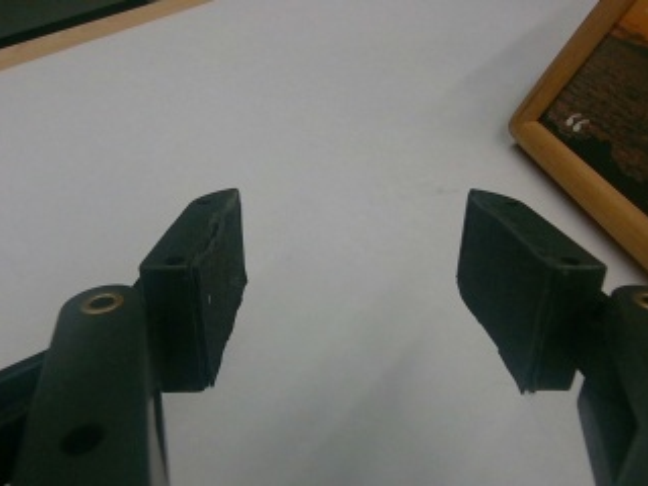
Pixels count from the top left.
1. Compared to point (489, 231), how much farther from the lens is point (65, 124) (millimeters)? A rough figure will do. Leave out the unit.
181
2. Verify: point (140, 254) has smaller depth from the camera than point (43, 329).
No.
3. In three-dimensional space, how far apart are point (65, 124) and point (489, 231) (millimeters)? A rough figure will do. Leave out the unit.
278
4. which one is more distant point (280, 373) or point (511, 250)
point (280, 373)
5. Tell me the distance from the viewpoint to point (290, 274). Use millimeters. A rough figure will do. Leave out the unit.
187
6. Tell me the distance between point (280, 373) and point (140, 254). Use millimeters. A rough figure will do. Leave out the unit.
88
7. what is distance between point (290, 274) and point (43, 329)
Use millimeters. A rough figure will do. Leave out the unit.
97
